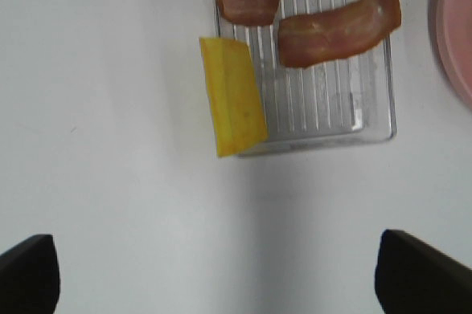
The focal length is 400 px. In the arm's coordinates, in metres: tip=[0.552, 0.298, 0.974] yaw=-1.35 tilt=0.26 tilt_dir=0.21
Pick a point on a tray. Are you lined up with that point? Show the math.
Tray: at (334, 103)
Where the gripper would land: (210, 163)
Gap right in the picture ≈ 0.110 m
Gap up in the picture ≈ 0.057 m
Picture right, in the arm's axes = (cos(yaw), sin(yaw)) = (cos(-1.35), sin(-1.35)) = (0.219, -0.976)
Picture up, in the arm's axes = (-sin(yaw), cos(yaw)) = (0.976, 0.219)
Move = gap right · picture right + gap up · picture up = 0.110 · (0.219, -0.976) + 0.057 · (0.976, 0.219) = (0.080, -0.095) m
New position = tip + move = (0.552, 0.298) + (0.080, -0.095) = (0.632, 0.203) m
Length of the move = √(0.080² + (-0.095)²) = 0.124 m
Lined up (within 0.02 m)? 0.124 ≥ 0.02, so no
